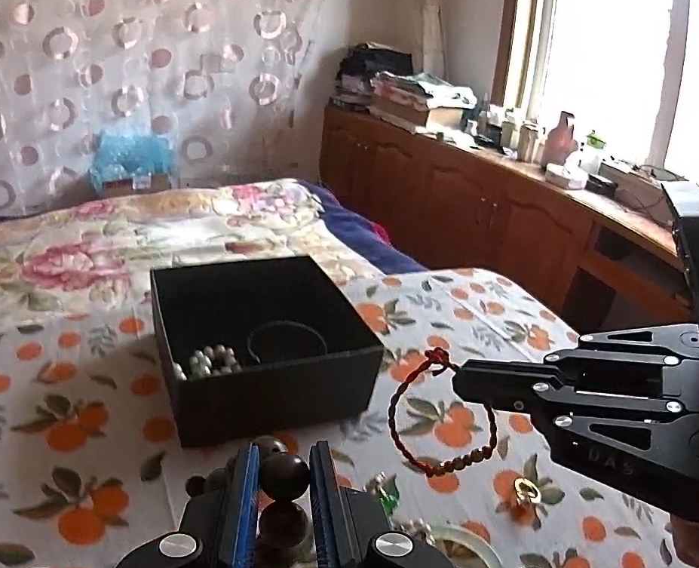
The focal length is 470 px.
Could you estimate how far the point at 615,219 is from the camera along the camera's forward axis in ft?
3.882

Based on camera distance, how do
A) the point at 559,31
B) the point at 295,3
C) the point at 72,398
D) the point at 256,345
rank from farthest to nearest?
the point at 295,3, the point at 559,31, the point at 256,345, the point at 72,398

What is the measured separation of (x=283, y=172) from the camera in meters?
2.286

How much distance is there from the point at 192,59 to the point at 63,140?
668 mm

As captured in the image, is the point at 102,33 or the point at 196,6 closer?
the point at 102,33

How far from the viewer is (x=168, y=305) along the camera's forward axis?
322 mm

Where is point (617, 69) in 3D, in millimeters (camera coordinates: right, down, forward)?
(1104, -891, 1510)

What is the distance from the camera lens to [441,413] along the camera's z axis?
0.318 meters

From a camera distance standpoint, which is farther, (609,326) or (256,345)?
(609,326)

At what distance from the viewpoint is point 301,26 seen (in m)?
1.983

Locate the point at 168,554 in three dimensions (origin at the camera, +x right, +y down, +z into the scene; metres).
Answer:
(-0.031, 0.047, 0.066)

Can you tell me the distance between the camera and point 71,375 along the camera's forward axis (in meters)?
0.280

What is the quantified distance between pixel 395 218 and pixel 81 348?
5.793ft

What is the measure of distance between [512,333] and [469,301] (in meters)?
0.060

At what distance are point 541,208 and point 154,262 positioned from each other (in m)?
1.143

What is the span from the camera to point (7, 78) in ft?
4.536

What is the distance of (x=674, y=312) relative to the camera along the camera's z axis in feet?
3.451
